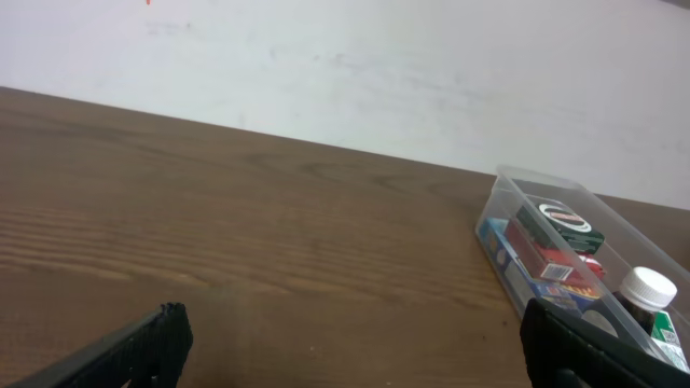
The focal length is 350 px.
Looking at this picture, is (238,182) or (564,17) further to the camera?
(564,17)

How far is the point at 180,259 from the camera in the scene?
1.057 ft

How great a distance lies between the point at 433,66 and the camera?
0.57 meters

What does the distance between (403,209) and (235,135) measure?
0.962 feet

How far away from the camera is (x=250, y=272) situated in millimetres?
329

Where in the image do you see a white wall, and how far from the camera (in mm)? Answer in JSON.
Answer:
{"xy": [322, 65], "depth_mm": 546}

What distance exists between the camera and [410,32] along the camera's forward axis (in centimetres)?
53.7

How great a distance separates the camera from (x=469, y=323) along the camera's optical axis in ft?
1.12

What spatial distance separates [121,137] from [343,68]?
336mm

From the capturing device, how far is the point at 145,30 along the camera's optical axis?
496 mm

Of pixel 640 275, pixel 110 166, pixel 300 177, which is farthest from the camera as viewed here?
pixel 300 177

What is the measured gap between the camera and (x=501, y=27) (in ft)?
1.80

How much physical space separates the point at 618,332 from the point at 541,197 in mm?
223

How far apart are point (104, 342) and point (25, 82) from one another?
647mm

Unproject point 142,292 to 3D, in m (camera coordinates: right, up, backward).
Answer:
(-0.165, -0.080, -0.282)

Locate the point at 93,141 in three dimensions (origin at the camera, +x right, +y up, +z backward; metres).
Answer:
(-0.329, 0.069, -0.450)

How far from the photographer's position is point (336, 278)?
1.147 feet

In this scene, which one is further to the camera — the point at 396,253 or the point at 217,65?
the point at 217,65
